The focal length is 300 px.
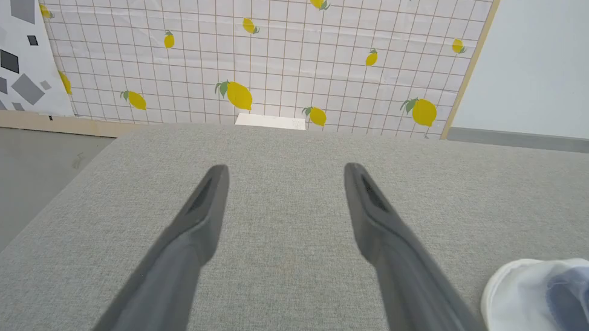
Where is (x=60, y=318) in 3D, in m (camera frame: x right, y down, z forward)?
(-0.158, 0.104, 0.188)

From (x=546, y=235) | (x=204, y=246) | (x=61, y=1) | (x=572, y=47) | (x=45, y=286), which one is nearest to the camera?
(x=204, y=246)

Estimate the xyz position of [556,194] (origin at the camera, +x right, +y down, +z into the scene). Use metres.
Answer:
(0.299, 0.033, 0.351)

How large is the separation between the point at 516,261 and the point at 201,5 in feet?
2.67

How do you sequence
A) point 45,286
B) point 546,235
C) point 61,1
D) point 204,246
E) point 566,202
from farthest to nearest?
1. point 61,1
2. point 566,202
3. point 546,235
4. point 45,286
5. point 204,246

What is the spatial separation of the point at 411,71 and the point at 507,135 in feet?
1.90

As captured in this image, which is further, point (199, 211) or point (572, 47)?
point (572, 47)

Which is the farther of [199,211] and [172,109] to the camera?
[172,109]

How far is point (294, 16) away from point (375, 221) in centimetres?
78.8

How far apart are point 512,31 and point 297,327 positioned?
1.14 metres

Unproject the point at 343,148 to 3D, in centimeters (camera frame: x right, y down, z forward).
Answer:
(6.4, -2.3, 39.1)

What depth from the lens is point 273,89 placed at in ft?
2.86

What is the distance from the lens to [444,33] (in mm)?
787

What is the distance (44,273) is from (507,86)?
129.2 cm

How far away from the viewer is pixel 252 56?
32.16 inches

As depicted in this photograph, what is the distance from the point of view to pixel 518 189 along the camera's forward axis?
352 mm

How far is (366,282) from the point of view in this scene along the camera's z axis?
228 millimetres

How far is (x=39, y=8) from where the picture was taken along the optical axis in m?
0.72

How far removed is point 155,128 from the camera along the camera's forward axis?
0.41 metres

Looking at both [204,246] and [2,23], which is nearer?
[204,246]

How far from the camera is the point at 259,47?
0.80 m

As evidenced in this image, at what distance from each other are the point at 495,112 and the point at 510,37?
26.6 cm

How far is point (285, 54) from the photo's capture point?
0.81 meters
